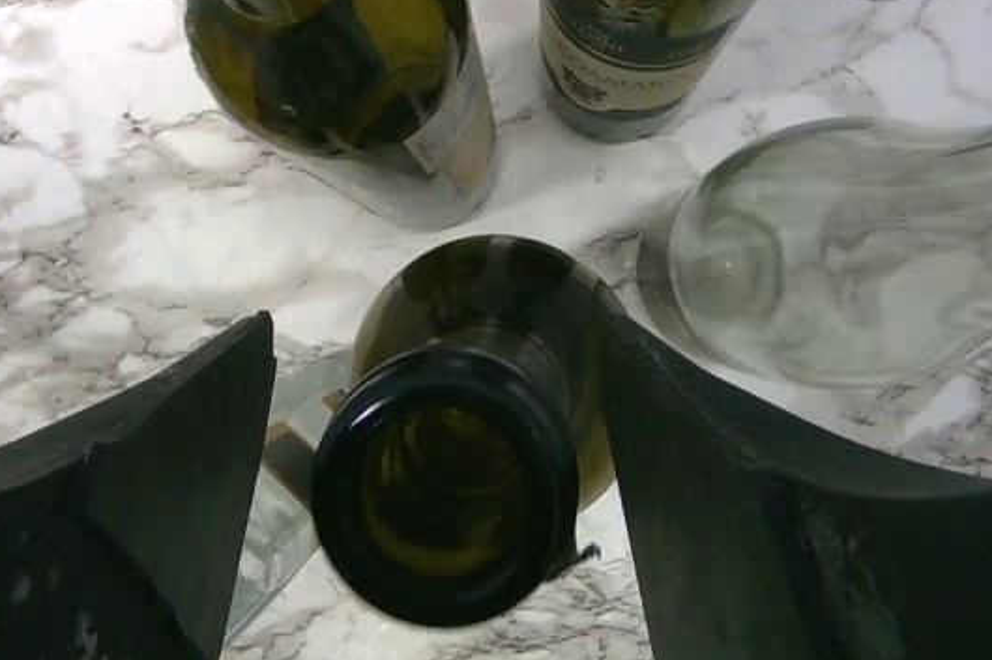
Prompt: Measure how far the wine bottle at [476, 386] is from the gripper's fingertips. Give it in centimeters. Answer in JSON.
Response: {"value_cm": 7.4}

